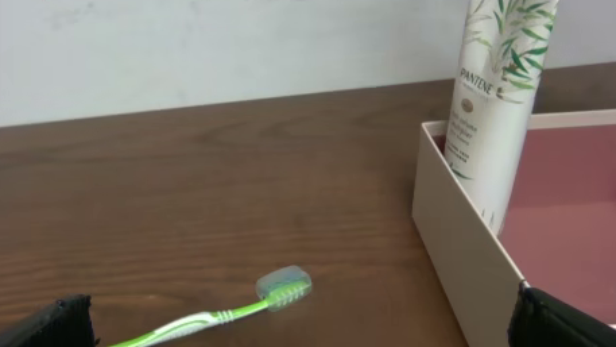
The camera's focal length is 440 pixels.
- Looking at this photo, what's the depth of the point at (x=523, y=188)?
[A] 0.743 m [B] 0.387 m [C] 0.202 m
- [B]
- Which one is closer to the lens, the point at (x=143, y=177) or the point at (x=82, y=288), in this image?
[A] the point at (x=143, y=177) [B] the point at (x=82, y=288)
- [B]
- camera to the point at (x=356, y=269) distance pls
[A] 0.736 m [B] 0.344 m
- [B]
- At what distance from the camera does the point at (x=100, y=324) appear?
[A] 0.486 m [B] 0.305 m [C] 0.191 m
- [B]
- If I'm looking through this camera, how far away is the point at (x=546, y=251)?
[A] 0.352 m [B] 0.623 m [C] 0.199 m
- [A]
